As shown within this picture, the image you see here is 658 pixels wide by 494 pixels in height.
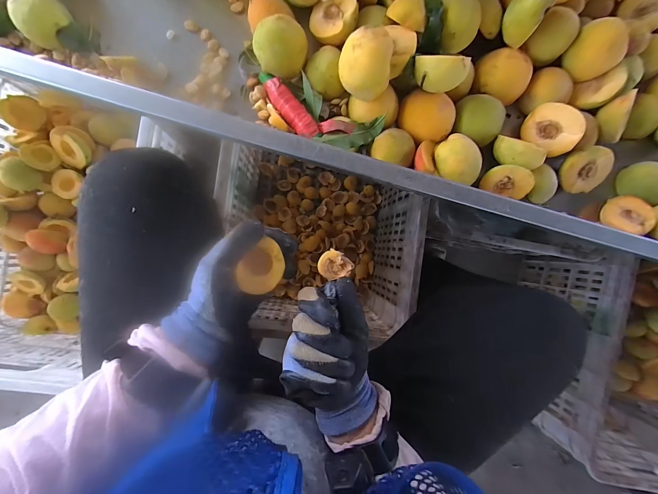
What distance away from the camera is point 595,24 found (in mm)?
343

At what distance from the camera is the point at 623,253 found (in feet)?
2.04

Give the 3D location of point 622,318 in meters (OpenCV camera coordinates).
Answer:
(0.604, 0.146, 0.581)

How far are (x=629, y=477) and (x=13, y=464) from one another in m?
0.90

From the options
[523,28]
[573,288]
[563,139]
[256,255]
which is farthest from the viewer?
[573,288]

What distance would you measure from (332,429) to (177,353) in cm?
16.8

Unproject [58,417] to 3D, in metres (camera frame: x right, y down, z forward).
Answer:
(-0.206, 0.130, 0.216)

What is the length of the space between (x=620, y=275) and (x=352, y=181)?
2.123ft

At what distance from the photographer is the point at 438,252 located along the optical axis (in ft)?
2.54

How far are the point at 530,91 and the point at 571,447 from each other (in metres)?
0.69

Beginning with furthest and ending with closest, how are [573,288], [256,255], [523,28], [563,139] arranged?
[573,288] > [563,139] > [523,28] > [256,255]

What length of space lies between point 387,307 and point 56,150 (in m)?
0.73

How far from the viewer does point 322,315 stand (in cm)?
25.8

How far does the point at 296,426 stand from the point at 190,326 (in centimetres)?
14.6

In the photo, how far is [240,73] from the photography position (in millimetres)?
343

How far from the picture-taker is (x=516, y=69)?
1.128 feet

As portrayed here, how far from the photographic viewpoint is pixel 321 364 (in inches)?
9.98

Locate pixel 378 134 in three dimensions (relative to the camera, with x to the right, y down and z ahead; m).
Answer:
(0.061, -0.137, 0.344)

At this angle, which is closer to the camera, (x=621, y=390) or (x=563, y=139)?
(x=563, y=139)

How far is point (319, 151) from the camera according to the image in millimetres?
299

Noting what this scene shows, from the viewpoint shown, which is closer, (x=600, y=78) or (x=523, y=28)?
(x=523, y=28)

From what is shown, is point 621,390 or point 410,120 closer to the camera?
point 410,120

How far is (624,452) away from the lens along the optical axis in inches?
25.08
